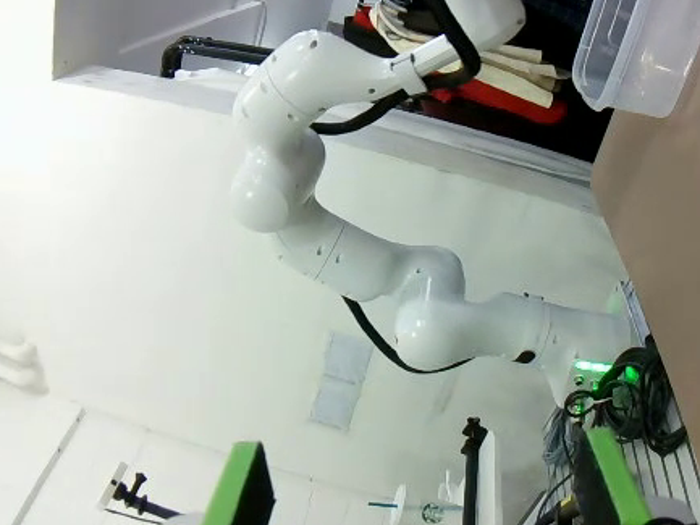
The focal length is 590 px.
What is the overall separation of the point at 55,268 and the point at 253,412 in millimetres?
1179

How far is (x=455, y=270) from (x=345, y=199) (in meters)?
1.145

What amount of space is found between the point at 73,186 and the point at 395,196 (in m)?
1.357

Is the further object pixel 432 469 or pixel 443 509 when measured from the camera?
pixel 432 469

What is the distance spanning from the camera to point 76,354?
111.19 inches

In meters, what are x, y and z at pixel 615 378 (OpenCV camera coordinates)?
(0.414, 0.183, 0.835)

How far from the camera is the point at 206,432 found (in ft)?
9.565

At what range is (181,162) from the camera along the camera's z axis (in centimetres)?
211.1

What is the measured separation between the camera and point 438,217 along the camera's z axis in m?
2.032

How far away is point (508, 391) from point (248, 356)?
1.149 m

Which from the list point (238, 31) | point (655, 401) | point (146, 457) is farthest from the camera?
point (238, 31)

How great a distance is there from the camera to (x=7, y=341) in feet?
9.468

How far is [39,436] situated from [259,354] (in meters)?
1.446

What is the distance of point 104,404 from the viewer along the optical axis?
2995 millimetres

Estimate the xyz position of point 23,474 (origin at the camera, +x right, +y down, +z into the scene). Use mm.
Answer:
(-1735, 1071, 2575)

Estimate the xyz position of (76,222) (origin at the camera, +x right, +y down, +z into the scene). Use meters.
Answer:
(-1.202, -0.182, 2.365)

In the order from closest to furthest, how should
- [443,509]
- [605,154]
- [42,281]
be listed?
[605,154], [443,509], [42,281]

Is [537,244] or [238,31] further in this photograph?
[238,31]

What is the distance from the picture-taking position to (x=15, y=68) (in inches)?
79.71

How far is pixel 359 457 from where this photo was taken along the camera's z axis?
109.06 inches

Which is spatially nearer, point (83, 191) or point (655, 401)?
point (655, 401)

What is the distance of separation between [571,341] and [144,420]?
2682mm

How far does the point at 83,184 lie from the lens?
2258mm
